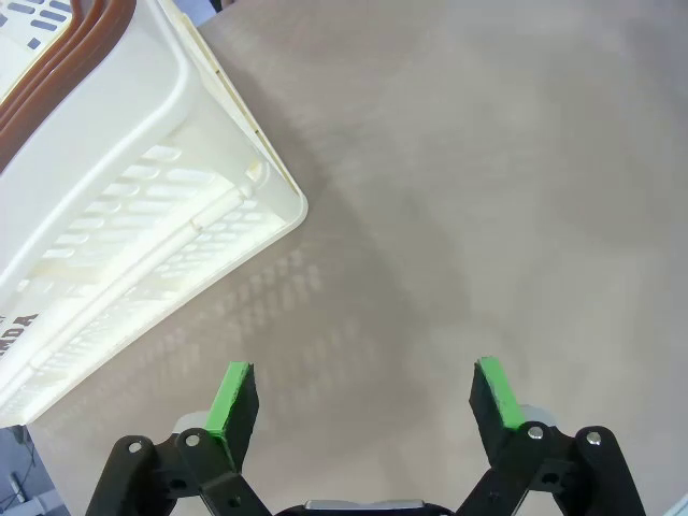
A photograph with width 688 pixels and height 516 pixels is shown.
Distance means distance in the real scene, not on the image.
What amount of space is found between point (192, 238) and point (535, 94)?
0.257m

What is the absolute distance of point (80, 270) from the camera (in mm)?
154

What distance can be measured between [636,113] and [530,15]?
0.121 m

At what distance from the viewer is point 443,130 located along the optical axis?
0.848 feet

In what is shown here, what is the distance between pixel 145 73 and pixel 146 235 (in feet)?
0.316

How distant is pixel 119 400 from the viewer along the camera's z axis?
0.906 ft

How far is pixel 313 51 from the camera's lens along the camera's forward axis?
0.283 metres

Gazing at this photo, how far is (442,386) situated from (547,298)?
3.59 inches

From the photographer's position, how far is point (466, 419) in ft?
0.769

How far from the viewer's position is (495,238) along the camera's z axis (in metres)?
0.245

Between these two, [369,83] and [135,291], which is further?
[369,83]

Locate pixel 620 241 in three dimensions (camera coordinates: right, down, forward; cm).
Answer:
(19.8, -1.7, 22.9)

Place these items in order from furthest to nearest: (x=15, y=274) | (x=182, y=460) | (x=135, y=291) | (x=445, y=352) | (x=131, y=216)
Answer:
(x=445, y=352) > (x=135, y=291) > (x=131, y=216) > (x=15, y=274) > (x=182, y=460)

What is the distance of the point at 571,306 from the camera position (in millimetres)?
231

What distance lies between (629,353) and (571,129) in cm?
16.8

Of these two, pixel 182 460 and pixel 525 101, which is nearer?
pixel 182 460

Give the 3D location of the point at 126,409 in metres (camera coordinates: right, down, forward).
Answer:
(-0.180, 0.120, 0.274)

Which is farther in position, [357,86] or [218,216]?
[357,86]

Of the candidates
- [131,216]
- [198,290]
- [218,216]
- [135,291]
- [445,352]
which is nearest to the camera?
[131,216]

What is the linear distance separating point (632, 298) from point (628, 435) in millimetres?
102

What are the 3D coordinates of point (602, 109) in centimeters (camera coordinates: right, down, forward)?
(20.3, -12.1, 24.0)

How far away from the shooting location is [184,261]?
0.726 feet

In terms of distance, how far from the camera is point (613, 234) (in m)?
0.230
